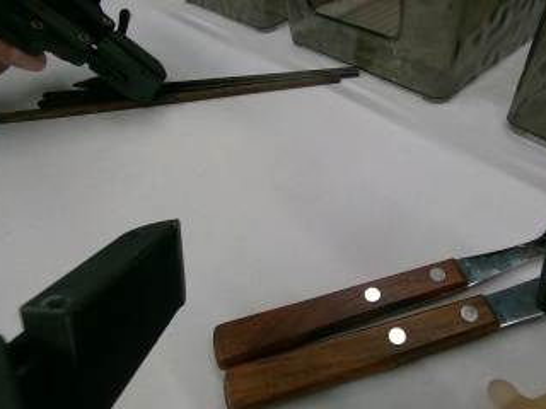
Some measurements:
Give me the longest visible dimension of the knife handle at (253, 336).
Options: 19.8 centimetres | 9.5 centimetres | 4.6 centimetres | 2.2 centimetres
9.5 centimetres

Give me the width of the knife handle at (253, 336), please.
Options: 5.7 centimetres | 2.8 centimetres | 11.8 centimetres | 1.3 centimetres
1.3 centimetres

